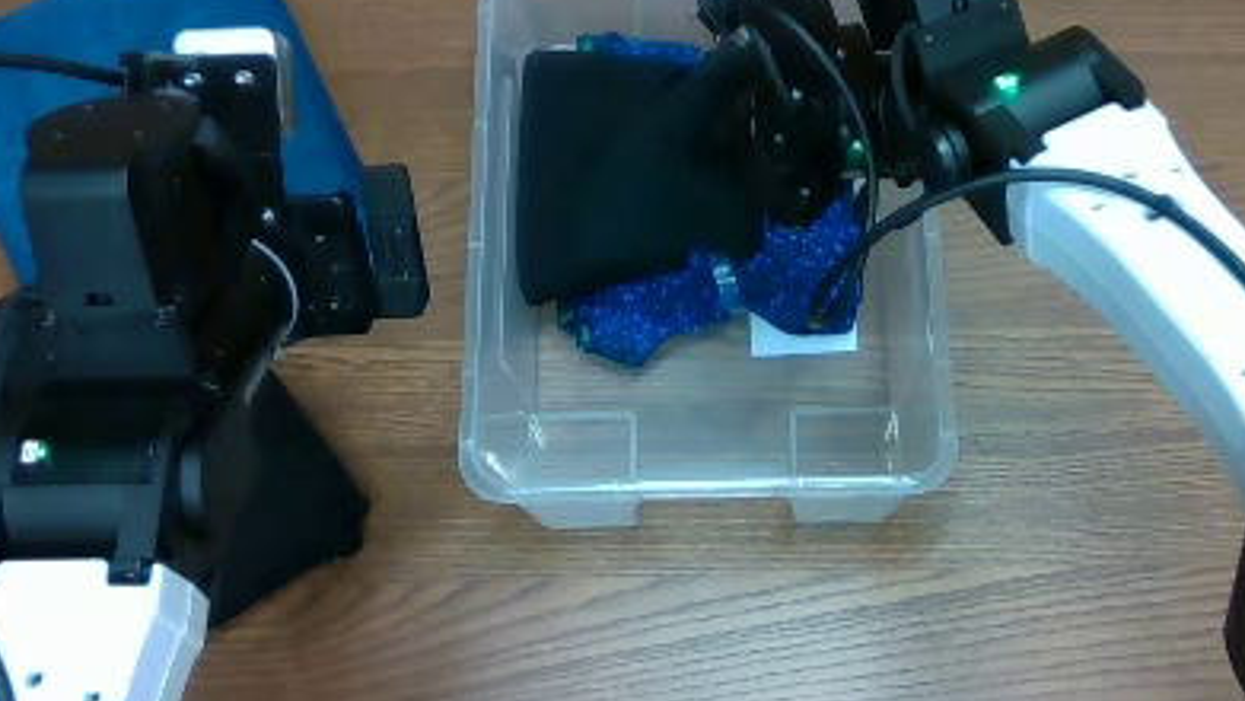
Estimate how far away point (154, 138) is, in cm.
48.6
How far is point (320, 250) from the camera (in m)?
0.614
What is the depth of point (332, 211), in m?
0.606
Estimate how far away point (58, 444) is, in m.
0.461
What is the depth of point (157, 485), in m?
0.455
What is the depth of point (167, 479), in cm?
45.6
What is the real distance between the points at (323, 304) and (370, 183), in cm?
5.6
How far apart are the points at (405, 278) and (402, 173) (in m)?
0.048
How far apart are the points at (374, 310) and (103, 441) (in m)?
0.188
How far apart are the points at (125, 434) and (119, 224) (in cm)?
6.9
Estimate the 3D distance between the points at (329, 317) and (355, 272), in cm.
2.6
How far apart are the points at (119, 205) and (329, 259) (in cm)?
14.8
